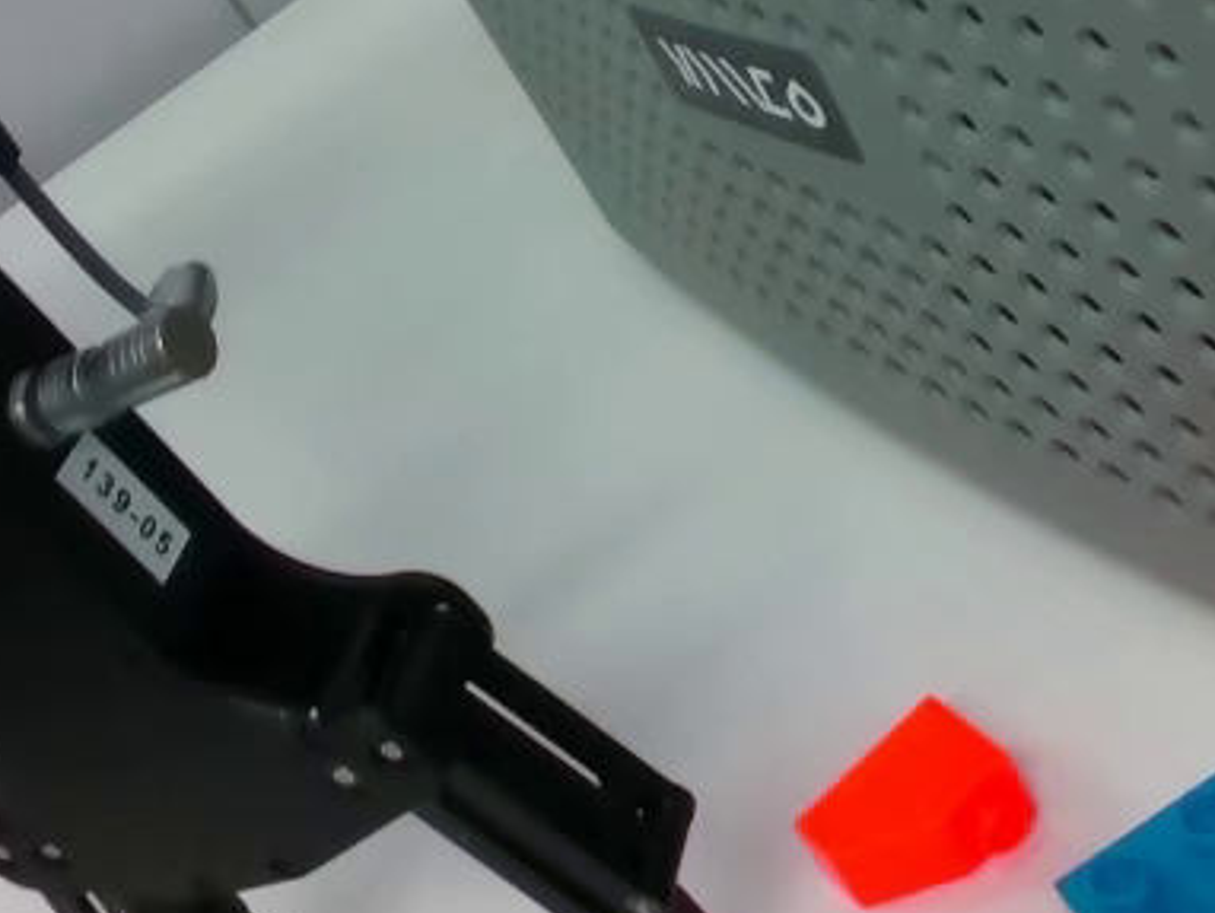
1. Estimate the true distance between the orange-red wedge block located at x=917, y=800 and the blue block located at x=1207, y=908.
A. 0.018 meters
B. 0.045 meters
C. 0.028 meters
B
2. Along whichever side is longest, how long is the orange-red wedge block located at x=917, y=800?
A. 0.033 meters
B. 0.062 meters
A
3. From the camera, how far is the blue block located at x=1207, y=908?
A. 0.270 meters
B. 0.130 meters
A
